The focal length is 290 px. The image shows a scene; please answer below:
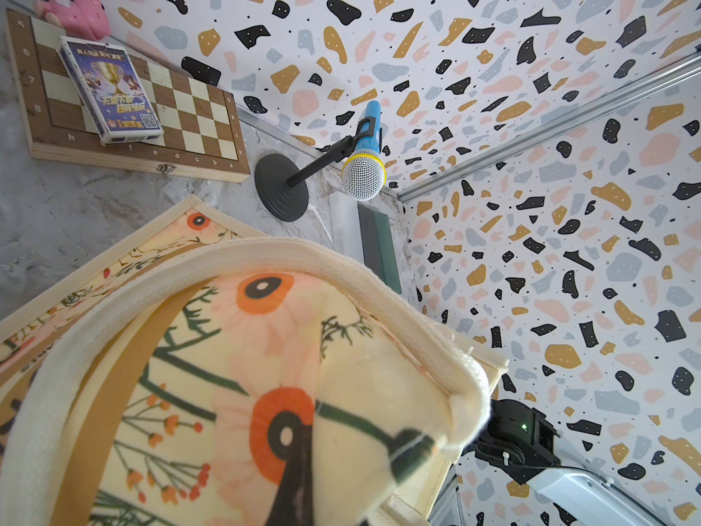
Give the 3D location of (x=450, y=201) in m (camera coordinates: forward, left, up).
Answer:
(0.902, -0.286, 0.164)

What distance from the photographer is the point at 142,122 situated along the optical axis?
0.30 m

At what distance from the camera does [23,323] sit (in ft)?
0.66

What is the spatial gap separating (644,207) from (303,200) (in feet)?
2.38

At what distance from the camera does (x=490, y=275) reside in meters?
0.84

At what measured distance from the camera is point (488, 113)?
0.68m

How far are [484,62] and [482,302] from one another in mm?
537

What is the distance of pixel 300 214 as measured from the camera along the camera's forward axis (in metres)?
0.53

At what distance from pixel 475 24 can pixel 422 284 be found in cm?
60.9

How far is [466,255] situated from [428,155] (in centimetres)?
28.1

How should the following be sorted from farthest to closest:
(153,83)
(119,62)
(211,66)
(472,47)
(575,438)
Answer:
(575,438) > (472,47) > (211,66) > (153,83) > (119,62)

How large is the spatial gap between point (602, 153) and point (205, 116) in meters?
0.84

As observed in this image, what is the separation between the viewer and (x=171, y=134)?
1.128 ft

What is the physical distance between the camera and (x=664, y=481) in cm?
65.5

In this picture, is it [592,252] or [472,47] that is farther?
[592,252]

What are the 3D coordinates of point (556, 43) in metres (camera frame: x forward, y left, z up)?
(0.545, -0.340, 0.343)

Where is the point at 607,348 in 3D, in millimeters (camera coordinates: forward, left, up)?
(712, -570, -180)

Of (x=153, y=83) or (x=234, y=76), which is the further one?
(x=234, y=76)

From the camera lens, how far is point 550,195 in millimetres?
781

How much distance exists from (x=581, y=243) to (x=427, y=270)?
35.9cm

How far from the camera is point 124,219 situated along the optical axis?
1.012ft

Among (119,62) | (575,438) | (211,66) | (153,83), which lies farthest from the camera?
(575,438)

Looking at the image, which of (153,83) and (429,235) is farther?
(429,235)
